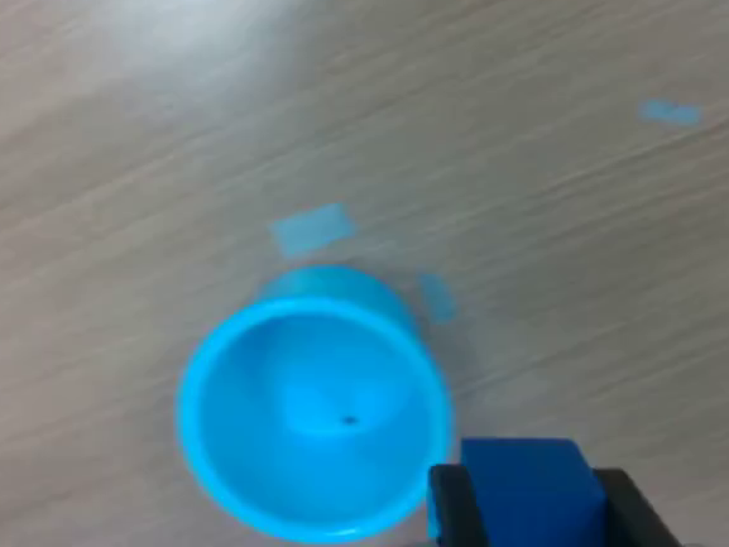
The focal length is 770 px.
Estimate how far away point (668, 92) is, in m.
0.321
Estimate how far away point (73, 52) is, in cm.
32.4
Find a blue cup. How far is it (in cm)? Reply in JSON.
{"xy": [315, 408], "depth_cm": 35.5}
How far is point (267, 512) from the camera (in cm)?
29.6
